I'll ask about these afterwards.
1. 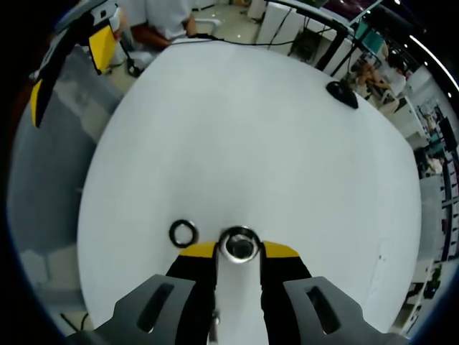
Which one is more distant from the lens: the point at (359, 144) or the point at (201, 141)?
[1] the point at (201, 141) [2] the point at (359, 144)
2
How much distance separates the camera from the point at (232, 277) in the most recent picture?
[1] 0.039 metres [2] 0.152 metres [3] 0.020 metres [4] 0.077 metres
2
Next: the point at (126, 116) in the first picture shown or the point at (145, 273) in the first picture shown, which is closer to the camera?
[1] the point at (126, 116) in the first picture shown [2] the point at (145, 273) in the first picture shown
2
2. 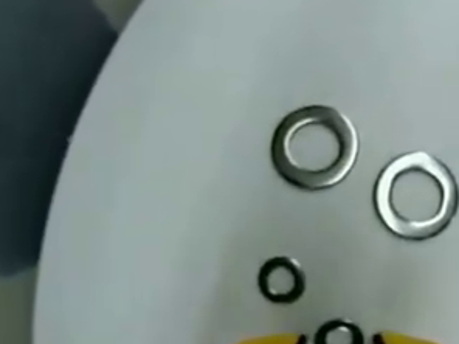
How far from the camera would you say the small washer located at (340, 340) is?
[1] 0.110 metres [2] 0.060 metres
1
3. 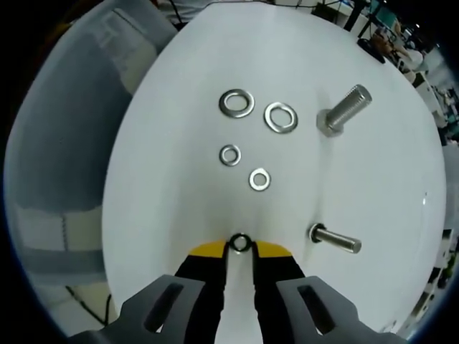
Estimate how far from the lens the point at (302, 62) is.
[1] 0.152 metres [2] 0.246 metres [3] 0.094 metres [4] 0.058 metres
1
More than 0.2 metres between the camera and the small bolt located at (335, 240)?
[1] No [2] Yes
1
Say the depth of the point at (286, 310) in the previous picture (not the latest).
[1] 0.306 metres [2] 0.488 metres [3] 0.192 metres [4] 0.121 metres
4
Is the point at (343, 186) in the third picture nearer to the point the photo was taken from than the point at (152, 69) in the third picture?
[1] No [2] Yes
2
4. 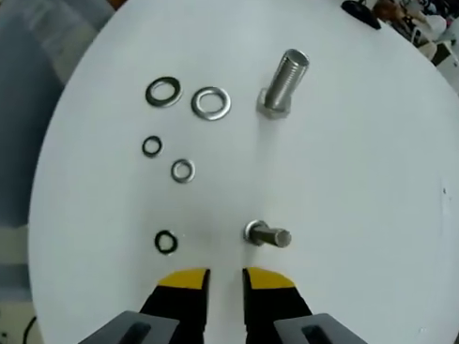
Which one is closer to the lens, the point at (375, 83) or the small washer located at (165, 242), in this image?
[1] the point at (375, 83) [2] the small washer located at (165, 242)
2
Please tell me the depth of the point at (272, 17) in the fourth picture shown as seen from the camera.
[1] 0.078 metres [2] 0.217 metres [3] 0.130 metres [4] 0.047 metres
2
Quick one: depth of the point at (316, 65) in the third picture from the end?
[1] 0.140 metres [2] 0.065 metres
1
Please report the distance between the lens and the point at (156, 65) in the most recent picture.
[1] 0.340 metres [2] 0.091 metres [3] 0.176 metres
3
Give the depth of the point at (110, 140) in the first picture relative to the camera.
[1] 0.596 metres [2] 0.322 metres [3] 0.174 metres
3
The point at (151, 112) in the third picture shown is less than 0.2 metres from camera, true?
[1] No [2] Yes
2
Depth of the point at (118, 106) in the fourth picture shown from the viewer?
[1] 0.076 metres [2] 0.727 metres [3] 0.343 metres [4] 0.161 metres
4
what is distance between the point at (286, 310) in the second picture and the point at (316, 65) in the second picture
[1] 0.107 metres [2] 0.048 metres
1
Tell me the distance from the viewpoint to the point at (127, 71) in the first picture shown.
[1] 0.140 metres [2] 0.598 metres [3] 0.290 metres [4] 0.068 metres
2
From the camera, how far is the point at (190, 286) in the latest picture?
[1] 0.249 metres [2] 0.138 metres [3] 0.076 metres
3
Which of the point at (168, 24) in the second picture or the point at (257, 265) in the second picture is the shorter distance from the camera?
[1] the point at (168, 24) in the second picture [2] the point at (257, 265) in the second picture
2
